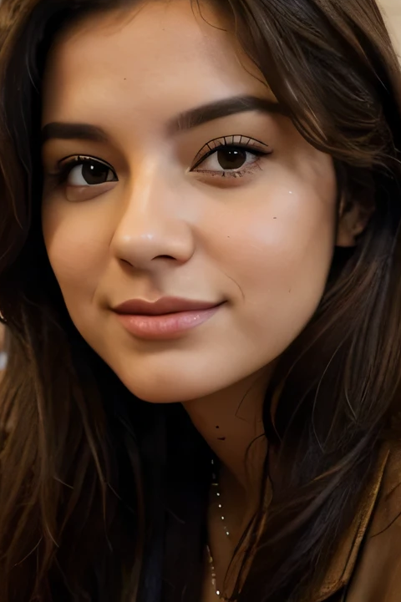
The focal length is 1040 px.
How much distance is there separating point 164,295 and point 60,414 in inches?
12.6

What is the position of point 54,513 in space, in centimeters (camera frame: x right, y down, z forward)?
(-15, 21, 105)

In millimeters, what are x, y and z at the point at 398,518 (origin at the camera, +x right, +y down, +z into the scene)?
(154, 170, 800)

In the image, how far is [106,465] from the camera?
1.07m

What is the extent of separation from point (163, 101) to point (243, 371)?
225 millimetres

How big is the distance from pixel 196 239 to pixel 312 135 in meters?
0.12

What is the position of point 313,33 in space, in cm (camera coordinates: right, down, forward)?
(9, -21, 82)

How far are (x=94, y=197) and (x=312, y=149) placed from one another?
19cm

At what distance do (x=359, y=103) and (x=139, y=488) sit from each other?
0.46m

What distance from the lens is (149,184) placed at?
2.68 ft

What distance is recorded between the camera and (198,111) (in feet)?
2.67

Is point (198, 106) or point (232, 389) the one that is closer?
point (198, 106)

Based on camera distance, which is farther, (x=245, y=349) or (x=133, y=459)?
(x=133, y=459)

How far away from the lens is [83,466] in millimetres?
1064

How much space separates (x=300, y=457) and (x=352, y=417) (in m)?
0.06

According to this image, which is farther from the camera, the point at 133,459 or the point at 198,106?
the point at 133,459

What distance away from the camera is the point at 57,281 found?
1.03 meters

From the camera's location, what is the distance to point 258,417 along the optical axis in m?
0.99

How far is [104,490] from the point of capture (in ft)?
3.44

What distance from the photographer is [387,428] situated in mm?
884

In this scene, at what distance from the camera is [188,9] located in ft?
2.76
